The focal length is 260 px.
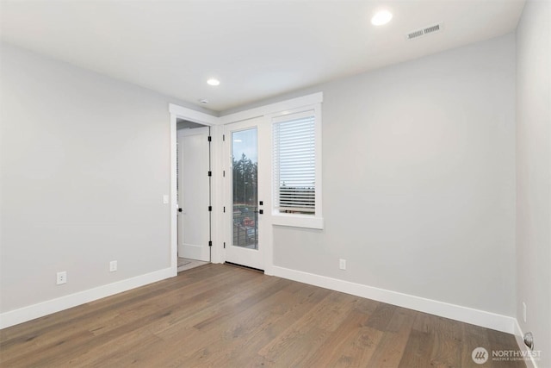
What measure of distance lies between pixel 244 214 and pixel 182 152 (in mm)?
1780

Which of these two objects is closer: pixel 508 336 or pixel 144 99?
pixel 508 336

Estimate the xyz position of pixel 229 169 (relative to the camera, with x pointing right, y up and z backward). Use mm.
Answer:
(-805, 256, -4566)

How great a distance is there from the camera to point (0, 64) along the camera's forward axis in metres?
2.47

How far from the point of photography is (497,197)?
7.88 feet

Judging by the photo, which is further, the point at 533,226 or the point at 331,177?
the point at 331,177

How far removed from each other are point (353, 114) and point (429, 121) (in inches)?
33.3

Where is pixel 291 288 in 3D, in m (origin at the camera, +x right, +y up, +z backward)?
(0.21, -1.38, -3.45)

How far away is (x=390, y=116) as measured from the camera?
2980 millimetres

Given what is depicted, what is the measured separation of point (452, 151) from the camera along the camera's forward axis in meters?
2.61

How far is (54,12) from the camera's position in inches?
81.0

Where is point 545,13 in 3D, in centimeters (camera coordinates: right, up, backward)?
(152, 96, -147)

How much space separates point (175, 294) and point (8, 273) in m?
1.60

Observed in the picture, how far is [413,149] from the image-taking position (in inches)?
111

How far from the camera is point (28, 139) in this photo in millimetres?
2631

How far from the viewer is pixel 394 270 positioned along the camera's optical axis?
2.94 m

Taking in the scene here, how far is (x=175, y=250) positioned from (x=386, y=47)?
3768 millimetres

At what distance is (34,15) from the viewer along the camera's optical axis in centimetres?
209

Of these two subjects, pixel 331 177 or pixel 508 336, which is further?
pixel 331 177

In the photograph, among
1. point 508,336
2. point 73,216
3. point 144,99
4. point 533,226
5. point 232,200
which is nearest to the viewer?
point 533,226

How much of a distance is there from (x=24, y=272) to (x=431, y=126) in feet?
14.3

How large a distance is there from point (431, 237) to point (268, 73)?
2585 mm

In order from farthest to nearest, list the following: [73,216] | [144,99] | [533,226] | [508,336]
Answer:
[144,99] > [73,216] > [508,336] > [533,226]
